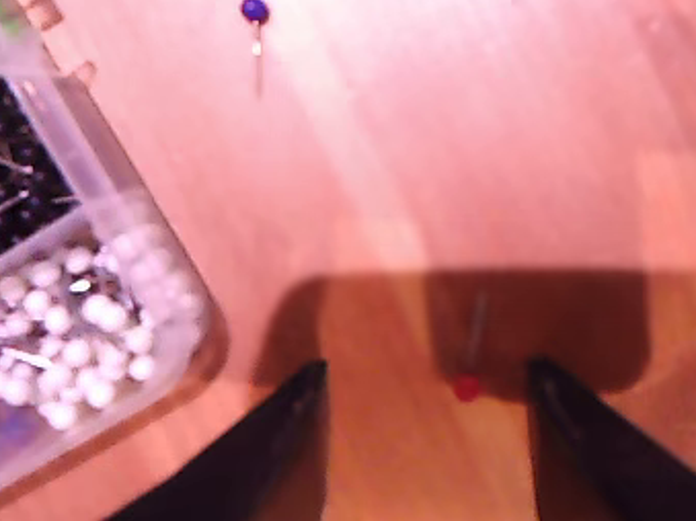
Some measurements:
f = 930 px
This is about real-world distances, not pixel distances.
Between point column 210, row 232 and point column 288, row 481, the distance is 4cm.
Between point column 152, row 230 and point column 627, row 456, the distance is 7cm.
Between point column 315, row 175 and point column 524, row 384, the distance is 4cm.
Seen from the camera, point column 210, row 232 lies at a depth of 14cm.
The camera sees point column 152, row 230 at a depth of 13cm.
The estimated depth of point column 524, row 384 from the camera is 13cm.
